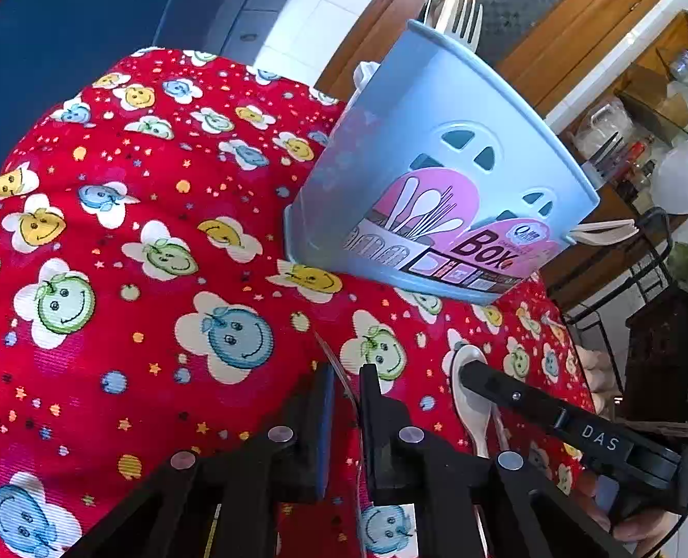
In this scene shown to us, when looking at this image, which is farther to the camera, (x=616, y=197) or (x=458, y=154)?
(x=616, y=197)

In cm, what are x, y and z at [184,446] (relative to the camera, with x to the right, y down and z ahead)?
(-5.7, 5.9, 9.2)

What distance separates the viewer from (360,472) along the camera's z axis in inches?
4.81

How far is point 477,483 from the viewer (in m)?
0.058

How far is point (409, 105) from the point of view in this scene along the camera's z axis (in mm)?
109

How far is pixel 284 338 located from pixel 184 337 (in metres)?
0.042

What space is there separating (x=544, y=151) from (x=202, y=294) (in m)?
0.166

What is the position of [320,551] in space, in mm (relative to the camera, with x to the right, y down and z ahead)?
(-10, 105, 90)

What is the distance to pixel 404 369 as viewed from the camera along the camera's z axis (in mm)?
161

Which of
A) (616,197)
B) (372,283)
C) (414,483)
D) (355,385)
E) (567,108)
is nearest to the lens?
(414,483)

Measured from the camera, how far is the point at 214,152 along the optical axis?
0.626ft

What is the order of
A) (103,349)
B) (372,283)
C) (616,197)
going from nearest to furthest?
(103,349)
(372,283)
(616,197)

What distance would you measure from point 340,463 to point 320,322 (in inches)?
2.53

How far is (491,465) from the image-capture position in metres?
0.062

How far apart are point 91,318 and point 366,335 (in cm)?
12.4

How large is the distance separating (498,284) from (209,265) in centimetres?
19.9

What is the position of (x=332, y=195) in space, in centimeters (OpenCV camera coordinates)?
(-0.5, -4.0, 14.8)

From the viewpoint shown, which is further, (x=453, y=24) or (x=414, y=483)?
(x=453, y=24)

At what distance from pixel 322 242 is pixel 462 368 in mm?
115

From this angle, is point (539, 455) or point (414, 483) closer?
point (414, 483)

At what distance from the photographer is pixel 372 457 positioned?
71 millimetres

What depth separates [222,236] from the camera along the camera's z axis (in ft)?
0.536

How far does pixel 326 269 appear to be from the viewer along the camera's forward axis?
0.582ft
